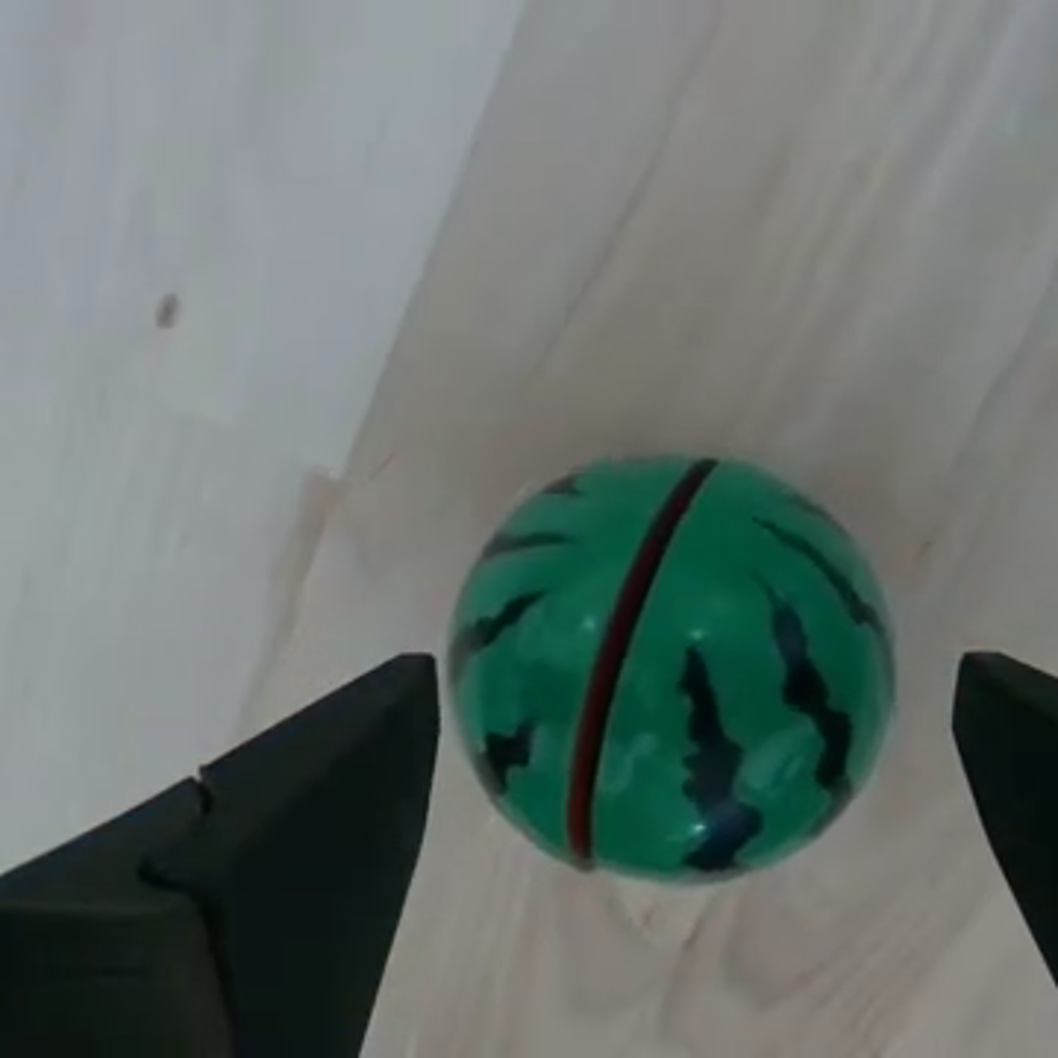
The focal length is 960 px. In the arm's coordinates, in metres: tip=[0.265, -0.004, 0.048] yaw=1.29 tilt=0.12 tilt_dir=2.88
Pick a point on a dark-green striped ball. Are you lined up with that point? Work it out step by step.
Dark-green striped ball: pixel (671, 706)
Spot straight below the gripper: (704, 692)
Offset right in the image ≈ -0.004 m
Offset up in the image ≈ -0.002 m
Image right, in the arm's axes = (cos(yaw), sin(yaw)) = (cos(1.29), sin(1.29)) = (0.277, 0.961)
Image up, in the arm's axes = (-sin(yaw), cos(yaw)) = (-0.961, 0.277)
Move = offset right × image right + offset up × image up = -0.004 × (0.277, 0.961) + (-0.002) × (-0.961, 0.277) = (0.001, -0.004) m
Goal = tip + move = (0.265, -0.004) + (0.001, -0.004) = (0.266, -0.008) m
Distance to move = √(0.001² + (-0.004)²) = 0.004 m
Lined up (within 0.02 m)? 0.004 < 0.02, so yes
